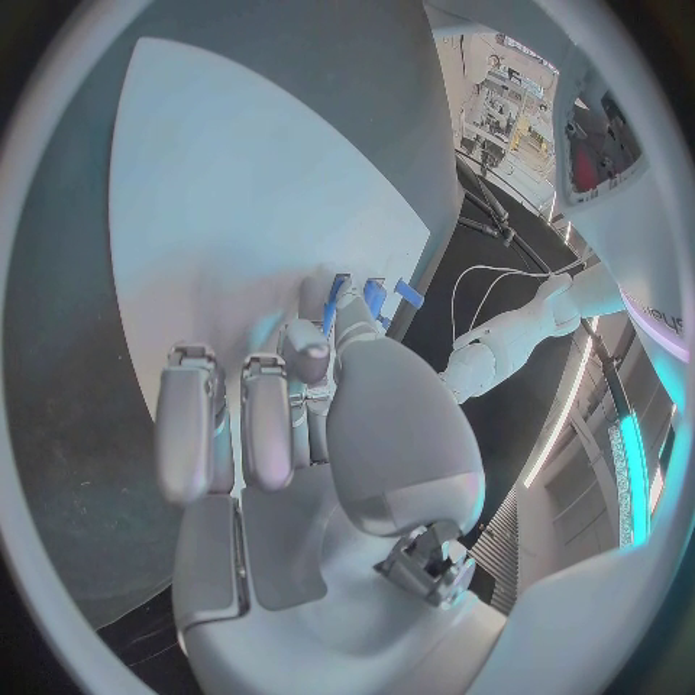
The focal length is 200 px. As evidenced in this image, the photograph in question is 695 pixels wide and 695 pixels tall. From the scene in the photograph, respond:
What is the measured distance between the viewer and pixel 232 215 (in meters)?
0.065

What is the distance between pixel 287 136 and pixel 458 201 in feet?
1.927

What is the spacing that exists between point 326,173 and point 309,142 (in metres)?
0.019

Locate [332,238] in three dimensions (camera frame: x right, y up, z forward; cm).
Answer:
(-0.6, 5.8, 12.2)

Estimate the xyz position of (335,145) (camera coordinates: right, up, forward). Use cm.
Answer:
(-0.3, 8.8, 8.4)

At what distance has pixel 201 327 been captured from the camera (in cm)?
7.8

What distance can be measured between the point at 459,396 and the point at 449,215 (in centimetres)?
34.6

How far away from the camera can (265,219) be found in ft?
0.258

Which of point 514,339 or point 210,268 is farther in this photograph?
point 514,339

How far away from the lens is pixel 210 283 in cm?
7.2

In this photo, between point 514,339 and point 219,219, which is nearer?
point 219,219

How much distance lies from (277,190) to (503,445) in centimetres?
125.1

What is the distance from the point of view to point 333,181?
0.098 metres

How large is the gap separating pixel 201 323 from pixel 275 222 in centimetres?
5.2

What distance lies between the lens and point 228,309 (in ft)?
0.280

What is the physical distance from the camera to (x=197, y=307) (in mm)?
72

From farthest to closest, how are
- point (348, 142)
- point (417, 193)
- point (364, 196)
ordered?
1. point (417, 193)
2. point (364, 196)
3. point (348, 142)

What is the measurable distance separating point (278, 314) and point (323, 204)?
0.196 feet

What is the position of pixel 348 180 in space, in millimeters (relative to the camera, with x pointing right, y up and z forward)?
(5, 84, 105)

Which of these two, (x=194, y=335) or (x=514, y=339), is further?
(x=514, y=339)

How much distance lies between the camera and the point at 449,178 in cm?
27.4

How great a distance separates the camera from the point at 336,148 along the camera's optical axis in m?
0.086

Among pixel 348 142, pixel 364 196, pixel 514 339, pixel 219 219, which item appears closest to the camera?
pixel 219 219
